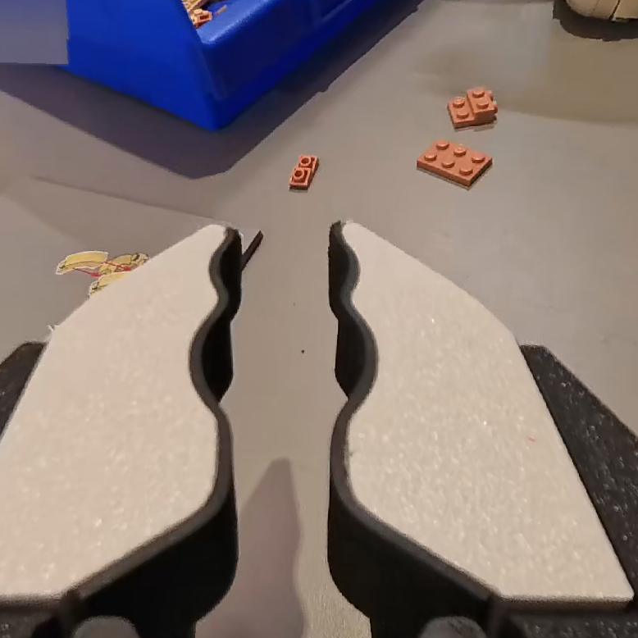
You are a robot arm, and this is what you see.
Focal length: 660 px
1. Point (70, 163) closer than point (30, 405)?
no
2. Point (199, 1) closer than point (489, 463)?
no
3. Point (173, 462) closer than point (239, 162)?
yes
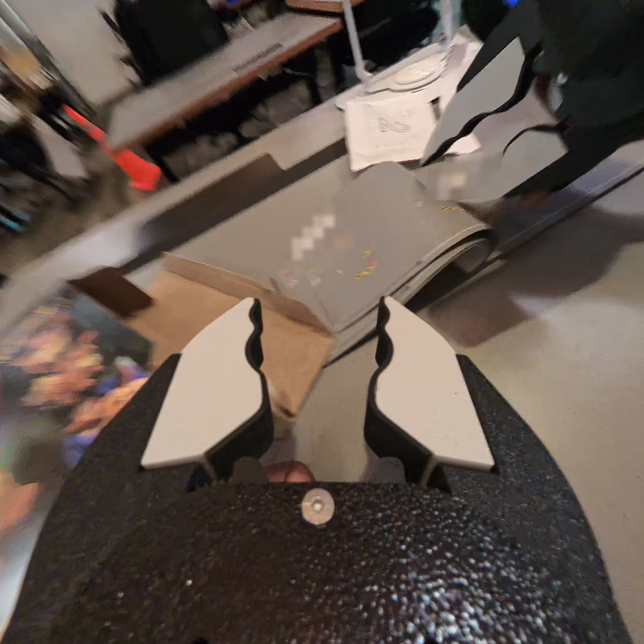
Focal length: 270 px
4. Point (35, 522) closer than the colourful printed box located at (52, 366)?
yes
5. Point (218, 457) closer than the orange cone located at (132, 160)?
yes
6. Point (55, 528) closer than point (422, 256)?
yes
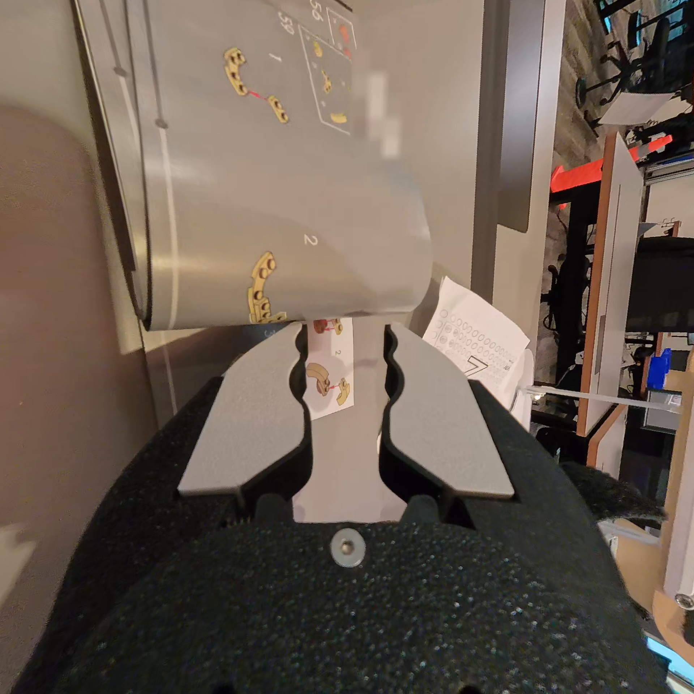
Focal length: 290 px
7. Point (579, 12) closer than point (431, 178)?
no
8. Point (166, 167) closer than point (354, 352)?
yes
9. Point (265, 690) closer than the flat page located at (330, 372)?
yes
